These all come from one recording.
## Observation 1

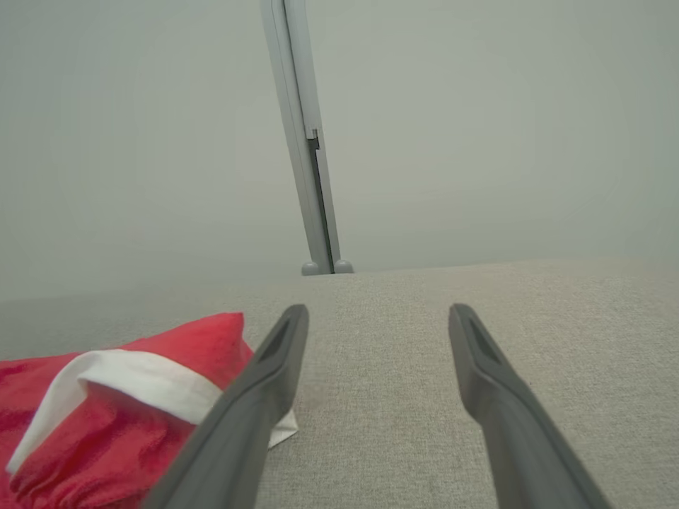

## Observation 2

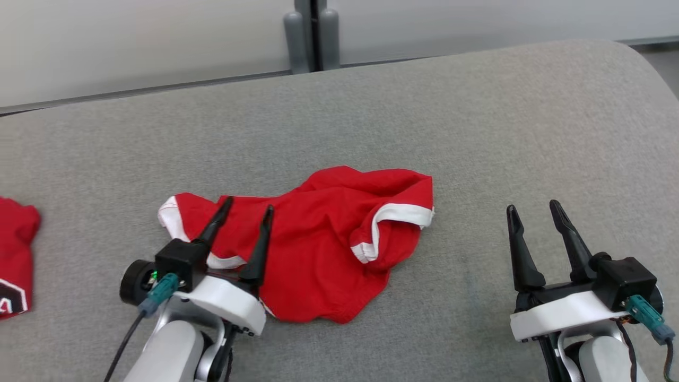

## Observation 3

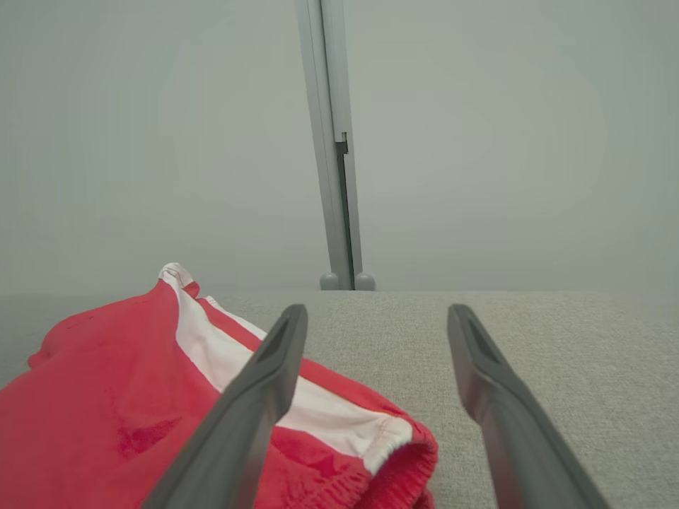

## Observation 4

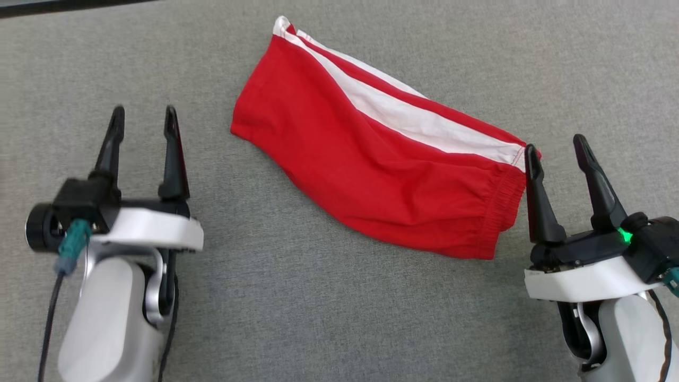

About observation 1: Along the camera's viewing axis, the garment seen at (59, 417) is 15.9 cm out.
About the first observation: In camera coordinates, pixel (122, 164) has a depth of 74.0 cm.
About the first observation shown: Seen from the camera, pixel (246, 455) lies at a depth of 6.4 cm.
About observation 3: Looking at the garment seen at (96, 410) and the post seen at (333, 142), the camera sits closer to the garment.
